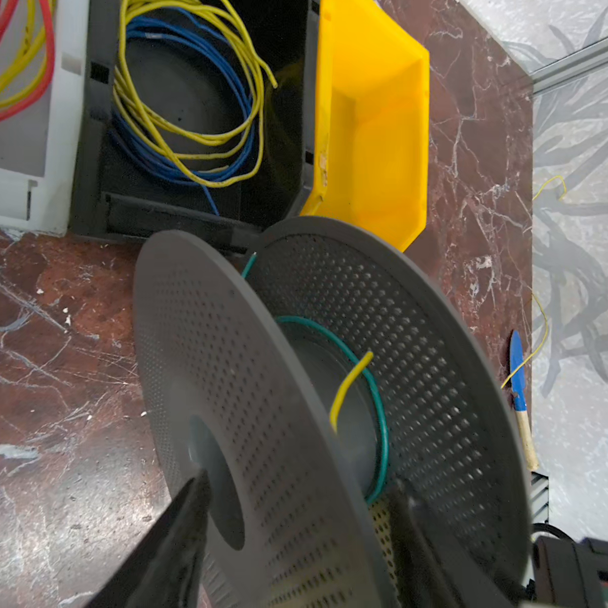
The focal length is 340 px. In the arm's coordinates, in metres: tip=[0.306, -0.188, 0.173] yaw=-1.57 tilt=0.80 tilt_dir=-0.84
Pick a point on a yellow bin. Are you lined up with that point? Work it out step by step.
Yellow bin: pixel (371, 132)
Spot straight below the gripper: (294, 500)
Offset right in the picture ~ 0.194 m
Offset up in the picture ~ 0.210 m
Picture right, in the arm's axes = (cos(yaw), sin(yaw)) = (cos(-1.57), sin(-1.57)) = (0.001, -1.000)
Picture up, in the arm's axes = (-sin(yaw), cos(yaw)) = (1.000, 0.001)
Move = offset right * picture right + offset up * picture up = 0.194 * (0.001, -1.000) + 0.210 * (1.000, 0.001) = (0.210, -0.194) m
New position = tip + move = (0.306, -0.188) + (0.210, -0.194) = (0.516, -0.382) m
Length of the move = sqrt(0.210**2 + (-0.194)**2) = 0.286 m
Lined up (within 0.02 m)? 0.286 >= 0.02, so no
